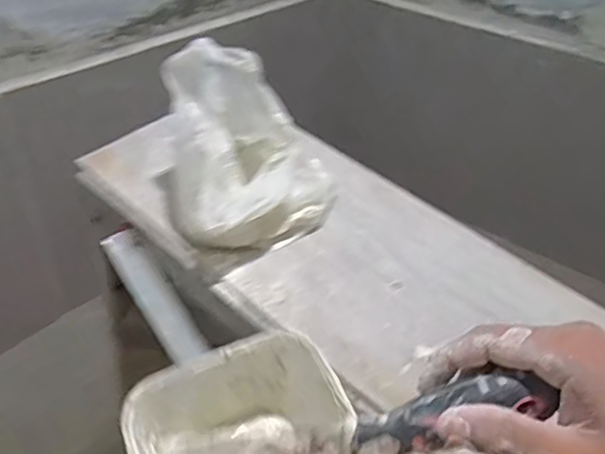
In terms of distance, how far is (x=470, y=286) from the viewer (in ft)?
1.734

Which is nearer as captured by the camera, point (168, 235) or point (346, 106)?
point (168, 235)

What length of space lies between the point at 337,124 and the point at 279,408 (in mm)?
1359

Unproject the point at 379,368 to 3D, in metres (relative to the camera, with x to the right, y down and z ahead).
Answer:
(0.058, 0.106, 0.465)

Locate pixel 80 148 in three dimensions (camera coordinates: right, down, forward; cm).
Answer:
(-40.7, -14.3, 115.1)

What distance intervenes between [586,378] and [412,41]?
4.111 feet

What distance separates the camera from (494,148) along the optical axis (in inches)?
55.54

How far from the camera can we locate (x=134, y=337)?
0.712m

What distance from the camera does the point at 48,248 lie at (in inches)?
44.70

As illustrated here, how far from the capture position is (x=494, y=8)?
1.218m

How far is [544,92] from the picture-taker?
122.0 centimetres

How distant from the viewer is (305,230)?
56.3cm

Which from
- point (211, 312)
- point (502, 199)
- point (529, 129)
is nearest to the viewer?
point (211, 312)

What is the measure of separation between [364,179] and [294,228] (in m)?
0.102

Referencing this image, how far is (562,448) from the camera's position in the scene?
273mm

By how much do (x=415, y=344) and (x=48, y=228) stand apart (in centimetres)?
84.9

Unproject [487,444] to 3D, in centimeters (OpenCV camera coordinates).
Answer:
(8.5, 10.0, 28.4)

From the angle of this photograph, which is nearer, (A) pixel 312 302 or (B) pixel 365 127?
(A) pixel 312 302

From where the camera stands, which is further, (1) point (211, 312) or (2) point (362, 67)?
(2) point (362, 67)

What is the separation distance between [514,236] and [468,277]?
0.984m

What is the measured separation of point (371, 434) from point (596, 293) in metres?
1.181

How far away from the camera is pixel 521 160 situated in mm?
1350

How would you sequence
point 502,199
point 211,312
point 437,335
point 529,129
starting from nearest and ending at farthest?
point 437,335, point 211,312, point 529,129, point 502,199
